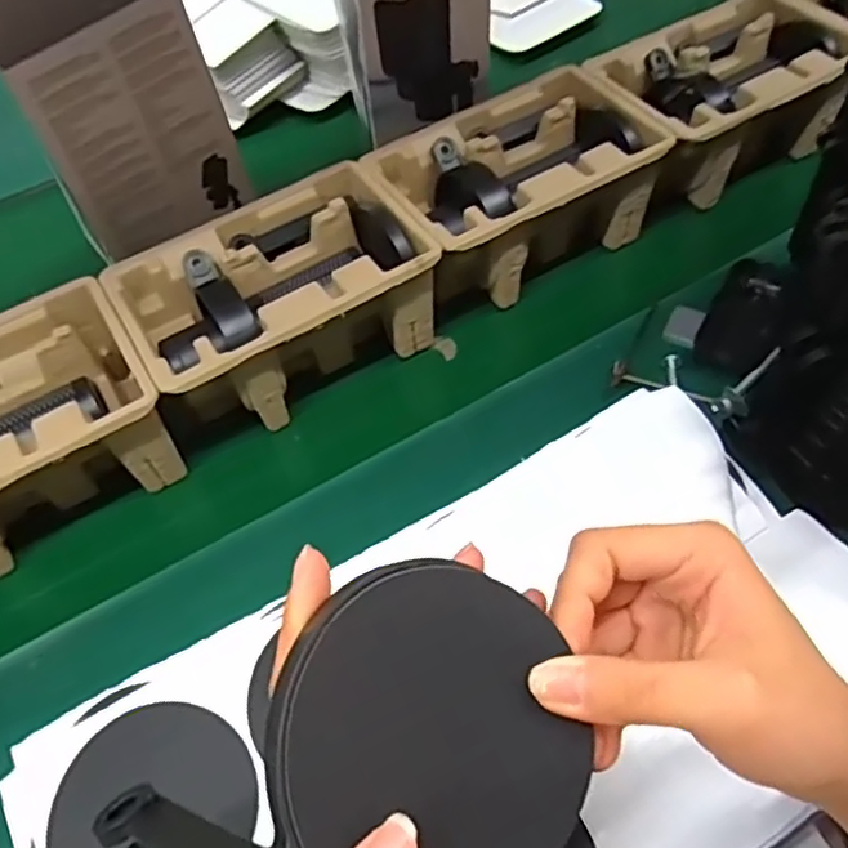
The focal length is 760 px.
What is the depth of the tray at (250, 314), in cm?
60.3
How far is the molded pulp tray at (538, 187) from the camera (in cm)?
65.8
